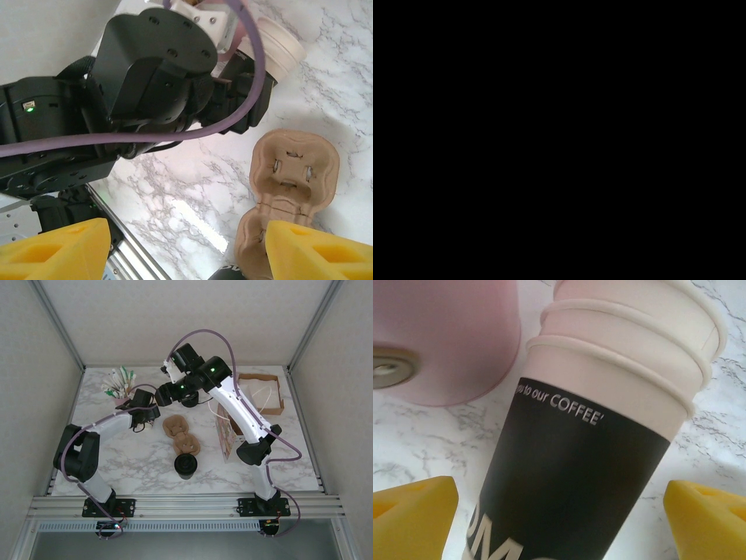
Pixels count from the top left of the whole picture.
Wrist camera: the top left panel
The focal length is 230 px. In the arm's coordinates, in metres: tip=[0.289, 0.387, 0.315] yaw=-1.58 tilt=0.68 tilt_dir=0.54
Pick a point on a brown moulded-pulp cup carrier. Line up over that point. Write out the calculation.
Brown moulded-pulp cup carrier: at (295, 170)
Going straight down, the gripper lands at: (258, 189)
Gap right in the image ≈ 0.050 m
Gap up in the image ≈ 0.027 m
Image right, in the arm's axes = (cos(yaw), sin(yaw)) = (cos(-1.58), sin(-1.58)) = (-0.009, -1.000)
Image up, in the arm's axes = (-sin(yaw), cos(yaw)) = (1.000, -0.009)
Move = gap right × image right + gap up × image up = 0.050 × (-0.009, -1.000) + 0.027 × (1.000, -0.009) = (0.027, -0.050) m
New position = tip + move = (0.289, 0.387) + (0.027, -0.050) = (0.316, 0.337) m
Distance to move = √(0.027² + (-0.050)²) = 0.057 m
Lined up already (within 0.02 m)? 0.057 ≥ 0.02, so no
